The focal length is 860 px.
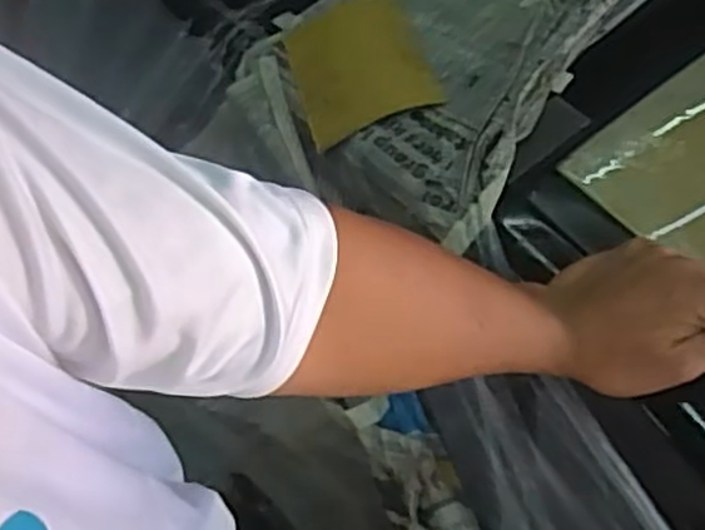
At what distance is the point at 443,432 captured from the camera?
0.66m

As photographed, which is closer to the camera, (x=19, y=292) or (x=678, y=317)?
(x=19, y=292)

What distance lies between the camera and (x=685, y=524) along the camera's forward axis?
0.51 m

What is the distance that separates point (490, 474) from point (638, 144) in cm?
25.6

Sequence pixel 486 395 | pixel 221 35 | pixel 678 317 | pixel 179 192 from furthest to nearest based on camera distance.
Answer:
pixel 221 35
pixel 486 395
pixel 678 317
pixel 179 192

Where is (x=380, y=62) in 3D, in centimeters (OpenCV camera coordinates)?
(2.2, -16.4, 69.6)

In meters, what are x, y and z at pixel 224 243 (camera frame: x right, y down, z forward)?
(-0.046, -0.008, 0.310)

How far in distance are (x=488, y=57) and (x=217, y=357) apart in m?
0.43

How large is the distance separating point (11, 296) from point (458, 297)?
0.22 meters

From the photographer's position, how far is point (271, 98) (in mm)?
726

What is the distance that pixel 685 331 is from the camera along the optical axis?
1.547 ft

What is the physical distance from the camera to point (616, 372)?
488 millimetres

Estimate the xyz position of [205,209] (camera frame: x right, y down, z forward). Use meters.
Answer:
(-0.053, -0.020, 0.307)

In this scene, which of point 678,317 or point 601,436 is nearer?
point 678,317

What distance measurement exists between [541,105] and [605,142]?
54mm

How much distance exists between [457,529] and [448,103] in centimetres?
31.5

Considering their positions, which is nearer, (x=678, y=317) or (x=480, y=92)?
(x=678, y=317)

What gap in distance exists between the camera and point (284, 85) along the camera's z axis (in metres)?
0.72

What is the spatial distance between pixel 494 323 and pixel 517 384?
164 mm

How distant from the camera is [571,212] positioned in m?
0.59

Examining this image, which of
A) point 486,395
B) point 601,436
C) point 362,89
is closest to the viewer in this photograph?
point 601,436

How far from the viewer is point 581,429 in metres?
0.54

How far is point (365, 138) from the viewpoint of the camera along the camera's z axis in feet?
2.15
